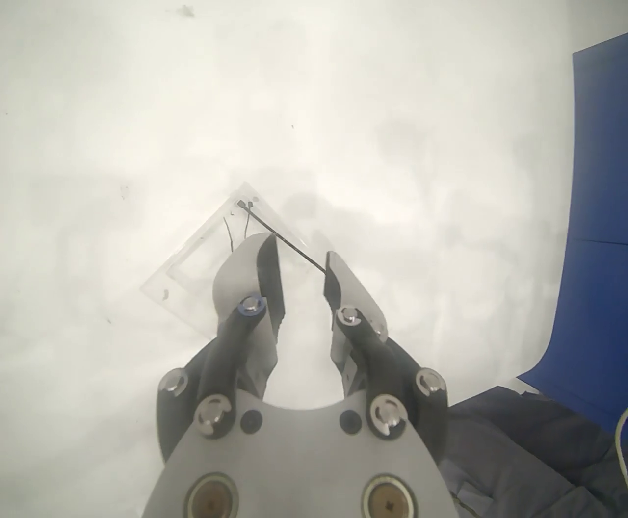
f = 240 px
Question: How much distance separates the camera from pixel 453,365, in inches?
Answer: Approx. 11.4 inches.

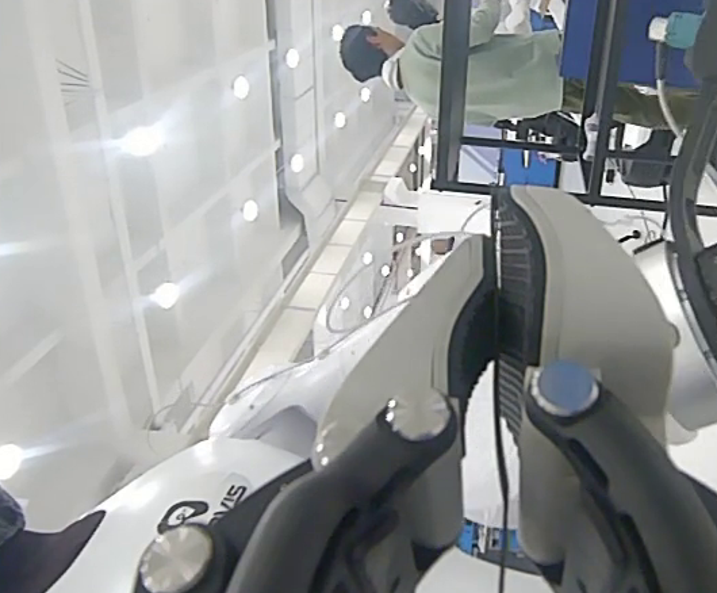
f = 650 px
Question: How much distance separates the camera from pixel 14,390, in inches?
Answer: Approx. 168.1 inches.

